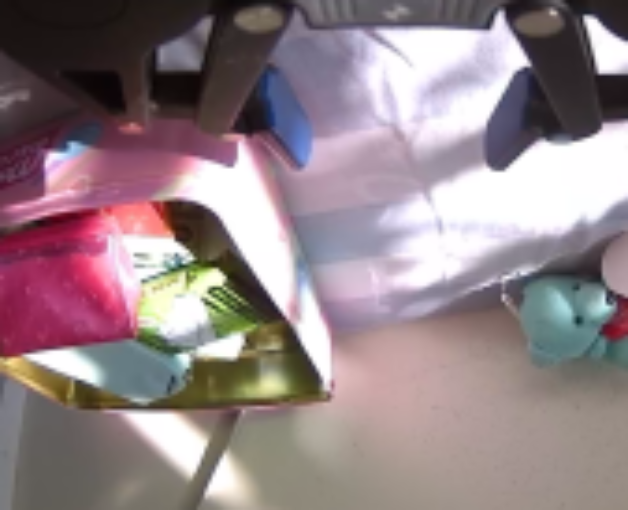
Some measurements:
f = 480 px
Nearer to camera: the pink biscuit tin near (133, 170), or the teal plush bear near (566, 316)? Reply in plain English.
Of the pink biscuit tin near (133, 170) and the teal plush bear near (566, 316), the shallower in depth is the pink biscuit tin.
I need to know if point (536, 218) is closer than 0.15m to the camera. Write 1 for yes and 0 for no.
0
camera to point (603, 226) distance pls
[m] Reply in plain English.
Point (603, 226) sits 0.306m from the camera.
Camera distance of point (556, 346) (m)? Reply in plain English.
Along the camera's viewing axis, point (556, 346) is 0.334m out.
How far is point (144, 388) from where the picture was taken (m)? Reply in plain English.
Point (144, 388) is at a depth of 0.401m.
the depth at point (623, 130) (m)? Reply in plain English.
The camera is separated from point (623, 130) by 0.226m.
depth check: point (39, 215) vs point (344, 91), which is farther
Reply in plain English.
Given point (39, 215) and point (344, 91), the farther one from the lens is point (344, 91).
